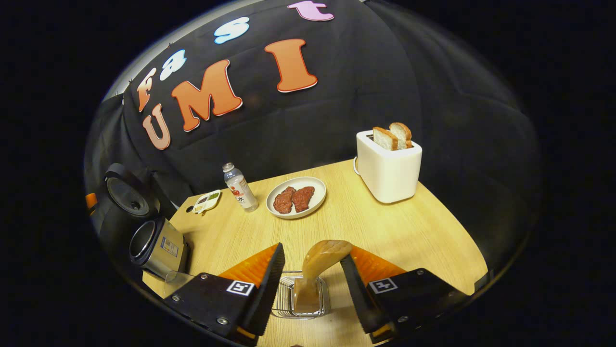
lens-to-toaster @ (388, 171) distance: 31.0 centimetres
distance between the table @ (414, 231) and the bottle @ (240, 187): 49.4 centimetres
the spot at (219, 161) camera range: 66.2 centimetres
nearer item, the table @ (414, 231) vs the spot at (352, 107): The table @ (414, 231)
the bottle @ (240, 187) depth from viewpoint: 44.9 centimetres
